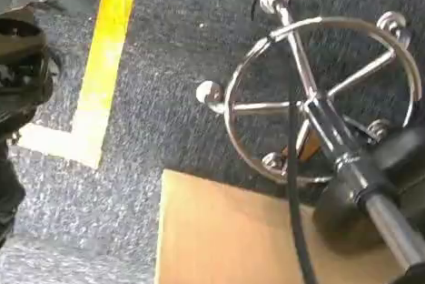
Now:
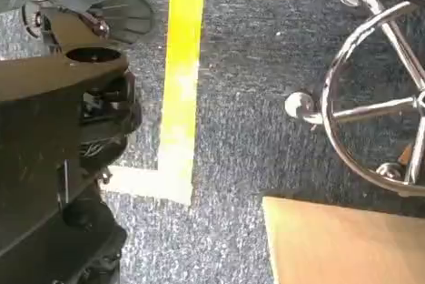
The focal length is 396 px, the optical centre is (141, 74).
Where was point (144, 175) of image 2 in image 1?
[58, 136]
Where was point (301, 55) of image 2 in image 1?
[218, 48]
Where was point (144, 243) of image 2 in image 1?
[49, 198]
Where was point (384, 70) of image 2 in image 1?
[286, 73]
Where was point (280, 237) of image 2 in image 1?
[170, 206]
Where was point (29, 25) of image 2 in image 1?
out of view
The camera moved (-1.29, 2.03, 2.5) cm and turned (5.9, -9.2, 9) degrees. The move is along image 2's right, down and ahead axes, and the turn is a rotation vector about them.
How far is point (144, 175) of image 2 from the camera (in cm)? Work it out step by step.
Match in image 1: (58, 136)
Lens distortion: small
Corrected for the turn = (58, 136) rotated by (-5.9, 9.2, -9) degrees = (135, 184)
Parallax in x = 135 - 144 = -9 px, too small to triangulate
Depth by eye ~ 55.8 cm
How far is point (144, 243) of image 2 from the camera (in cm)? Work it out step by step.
Match in image 1: (49, 198)
Lens distortion: small
Corrected for the turn = (49, 198) rotated by (-5.9, 9.2, -9) degrees = (136, 250)
Parallax in x = 136 - 144 = -8 px, too small to triangulate
Depth by eye ~ 58.0 cm
